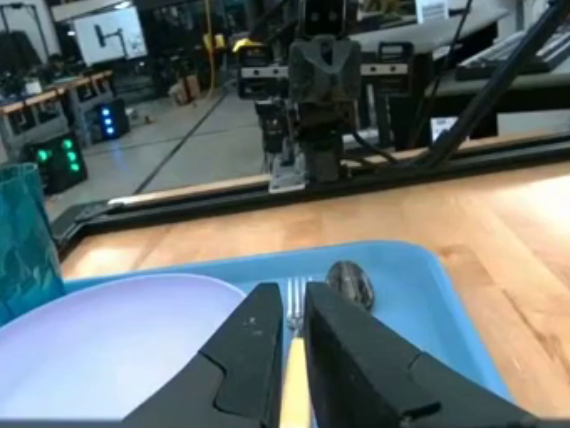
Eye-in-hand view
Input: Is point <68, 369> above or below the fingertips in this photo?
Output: Below
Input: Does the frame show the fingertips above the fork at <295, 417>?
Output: Yes
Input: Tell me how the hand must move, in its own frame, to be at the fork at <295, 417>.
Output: Right: 2.3 cm, down: 18.0 cm, forward: 18.6 cm
